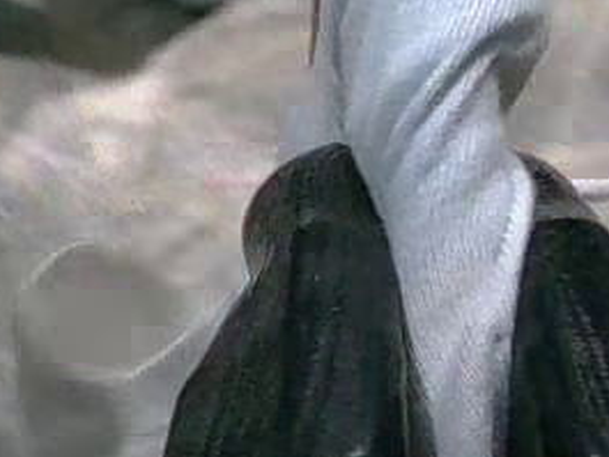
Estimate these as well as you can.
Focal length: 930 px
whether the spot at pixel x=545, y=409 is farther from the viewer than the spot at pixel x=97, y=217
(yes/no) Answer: no
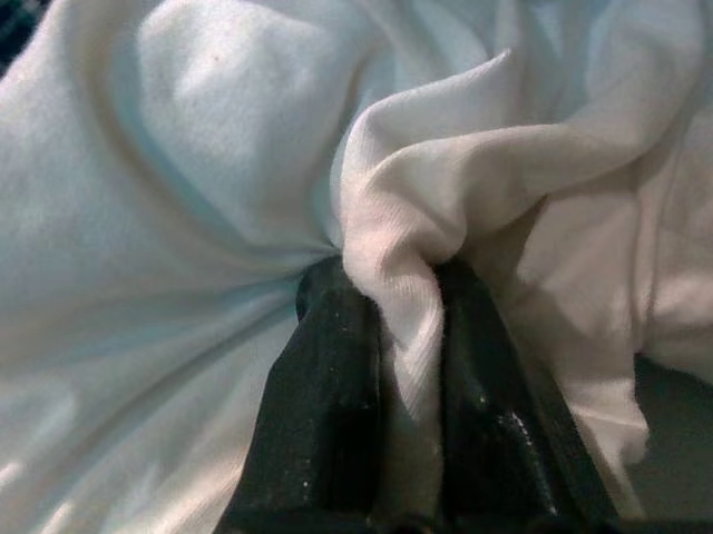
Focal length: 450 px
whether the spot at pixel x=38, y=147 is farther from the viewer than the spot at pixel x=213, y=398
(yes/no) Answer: no
